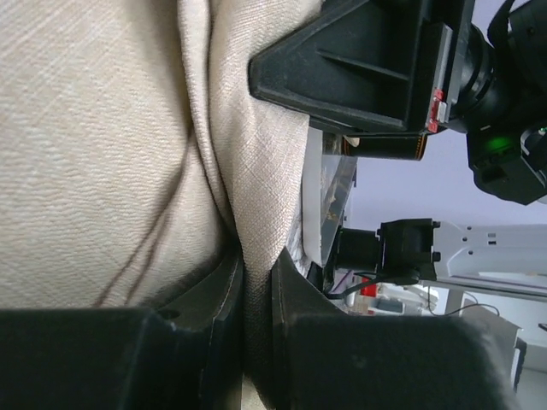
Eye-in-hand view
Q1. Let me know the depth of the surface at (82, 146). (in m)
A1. It's 0.076 meters away.

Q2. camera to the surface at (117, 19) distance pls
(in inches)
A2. It's about 3.2 inches away.

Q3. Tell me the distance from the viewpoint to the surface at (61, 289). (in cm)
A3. Estimated at 7.5 centimeters.

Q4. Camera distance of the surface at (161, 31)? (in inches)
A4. Around 3.9 inches.

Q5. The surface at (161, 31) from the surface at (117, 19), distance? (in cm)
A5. Estimated: 1.8 centimeters.

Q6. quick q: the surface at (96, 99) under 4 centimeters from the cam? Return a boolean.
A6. False

